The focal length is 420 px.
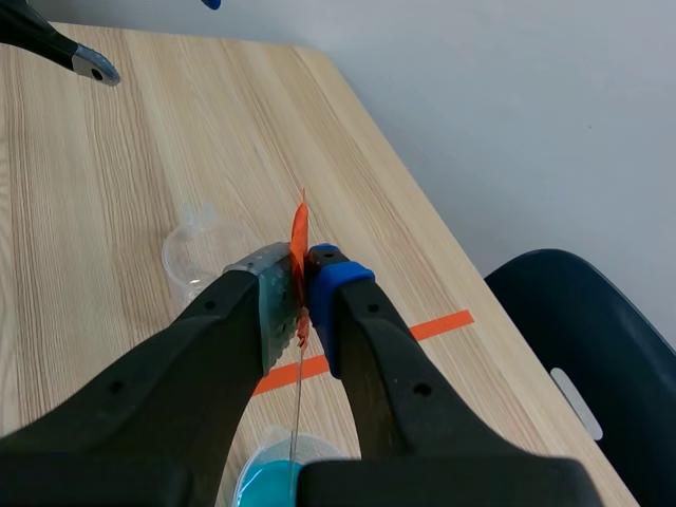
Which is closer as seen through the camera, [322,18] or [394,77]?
[322,18]

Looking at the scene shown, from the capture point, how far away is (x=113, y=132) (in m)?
0.558

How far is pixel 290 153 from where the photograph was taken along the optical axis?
0.650 meters

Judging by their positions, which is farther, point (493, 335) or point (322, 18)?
point (322, 18)

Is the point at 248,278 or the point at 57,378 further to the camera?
the point at 57,378

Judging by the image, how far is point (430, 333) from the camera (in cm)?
52.6

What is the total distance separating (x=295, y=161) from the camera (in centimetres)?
64.2

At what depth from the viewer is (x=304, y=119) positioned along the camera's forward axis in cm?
71.5

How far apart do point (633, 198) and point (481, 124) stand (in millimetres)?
439

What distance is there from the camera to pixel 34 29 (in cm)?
24.6

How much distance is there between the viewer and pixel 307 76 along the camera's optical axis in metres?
0.803

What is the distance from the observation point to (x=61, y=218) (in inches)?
17.98

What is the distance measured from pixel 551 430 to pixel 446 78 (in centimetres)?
70.3

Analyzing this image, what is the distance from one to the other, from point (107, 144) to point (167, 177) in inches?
3.67

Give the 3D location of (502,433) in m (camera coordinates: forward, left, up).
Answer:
(0.470, -0.181, -0.209)

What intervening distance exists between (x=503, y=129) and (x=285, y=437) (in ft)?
2.717

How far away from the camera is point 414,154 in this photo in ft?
3.379

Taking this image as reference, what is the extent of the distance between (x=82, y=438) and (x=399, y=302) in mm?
500

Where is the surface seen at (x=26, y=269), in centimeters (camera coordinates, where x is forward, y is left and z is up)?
(41.0, 31.9, -1.9)

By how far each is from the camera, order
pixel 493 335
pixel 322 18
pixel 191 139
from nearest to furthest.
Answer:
pixel 493 335
pixel 191 139
pixel 322 18

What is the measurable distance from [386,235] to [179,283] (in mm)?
323

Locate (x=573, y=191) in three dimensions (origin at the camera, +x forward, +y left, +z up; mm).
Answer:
(1030, -575, 150)

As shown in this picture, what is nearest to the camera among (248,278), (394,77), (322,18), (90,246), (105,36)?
(248,278)
